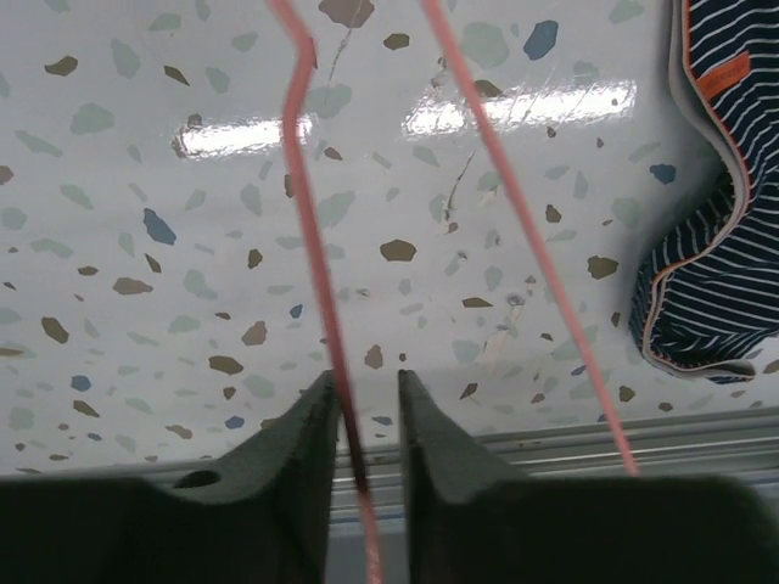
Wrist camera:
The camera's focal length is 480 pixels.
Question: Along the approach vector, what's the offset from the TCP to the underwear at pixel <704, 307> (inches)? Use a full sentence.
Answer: Moving straight along its axis, the tool tip reaches the level of the underwear at pixel <704, 307> after 3 in.

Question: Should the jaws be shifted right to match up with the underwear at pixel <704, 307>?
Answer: Yes.

